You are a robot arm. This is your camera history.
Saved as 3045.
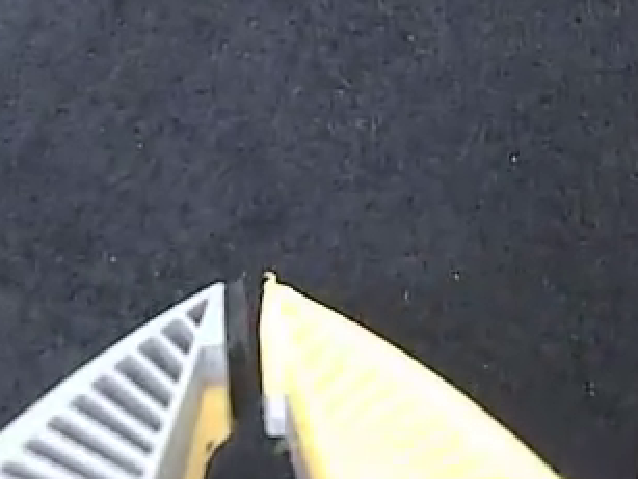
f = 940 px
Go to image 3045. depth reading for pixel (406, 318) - 19.1 centimeters.
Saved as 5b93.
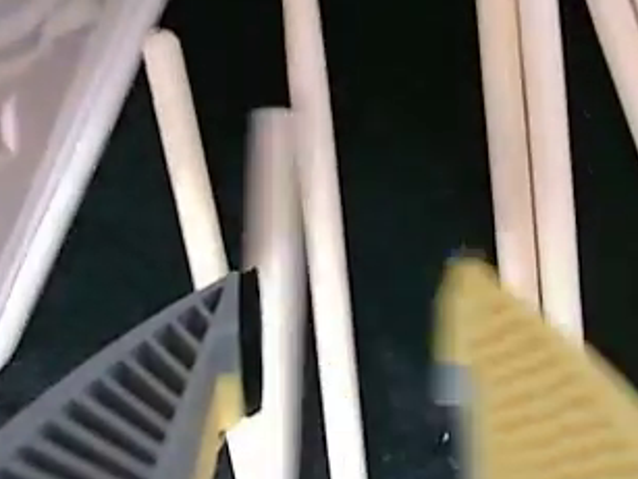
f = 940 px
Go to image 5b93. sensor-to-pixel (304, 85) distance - 16.5 centimeters.
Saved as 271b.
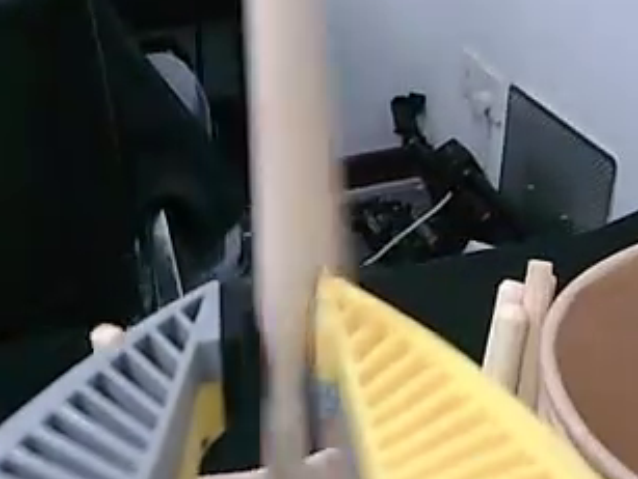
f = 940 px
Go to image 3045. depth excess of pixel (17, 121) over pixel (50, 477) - 9.4 centimeters.
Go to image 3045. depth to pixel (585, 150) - 21.2 centimeters.
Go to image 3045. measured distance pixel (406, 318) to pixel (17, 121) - 8.8 centimeters.
